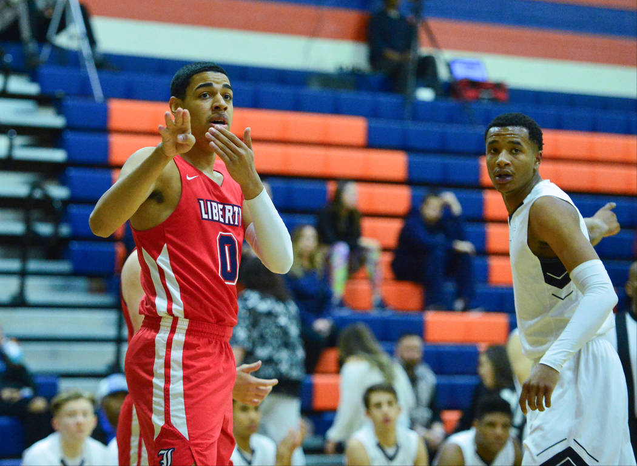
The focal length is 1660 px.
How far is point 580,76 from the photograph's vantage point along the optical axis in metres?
24.9

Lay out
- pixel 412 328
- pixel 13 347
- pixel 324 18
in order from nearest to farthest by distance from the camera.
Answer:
pixel 13 347 → pixel 412 328 → pixel 324 18

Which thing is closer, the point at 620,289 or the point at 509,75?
the point at 620,289

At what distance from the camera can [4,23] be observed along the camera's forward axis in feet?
60.8

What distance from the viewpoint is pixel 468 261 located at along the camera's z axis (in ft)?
52.5

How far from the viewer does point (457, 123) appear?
20844 mm

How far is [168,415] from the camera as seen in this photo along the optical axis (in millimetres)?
5230

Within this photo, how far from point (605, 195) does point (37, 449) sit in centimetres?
1229

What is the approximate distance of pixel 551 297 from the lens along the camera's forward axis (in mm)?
6305

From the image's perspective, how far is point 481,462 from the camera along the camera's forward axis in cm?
927

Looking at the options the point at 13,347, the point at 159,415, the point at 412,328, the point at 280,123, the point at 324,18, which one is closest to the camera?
the point at 159,415

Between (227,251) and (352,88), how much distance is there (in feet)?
52.8

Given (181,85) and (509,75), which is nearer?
(181,85)

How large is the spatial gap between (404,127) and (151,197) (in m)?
14.3

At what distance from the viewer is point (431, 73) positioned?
21187mm

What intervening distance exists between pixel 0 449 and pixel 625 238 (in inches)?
367

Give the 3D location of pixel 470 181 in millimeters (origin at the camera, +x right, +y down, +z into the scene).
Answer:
(1767, -596, 19344)

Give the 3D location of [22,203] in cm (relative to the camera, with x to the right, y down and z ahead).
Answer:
(-290, -29, 1628)

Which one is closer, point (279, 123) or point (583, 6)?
point (279, 123)

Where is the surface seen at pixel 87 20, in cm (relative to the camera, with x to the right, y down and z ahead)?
(-262, -240, 1881)

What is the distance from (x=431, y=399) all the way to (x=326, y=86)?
9247mm

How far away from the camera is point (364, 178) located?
18984mm

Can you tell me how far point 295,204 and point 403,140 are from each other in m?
2.59
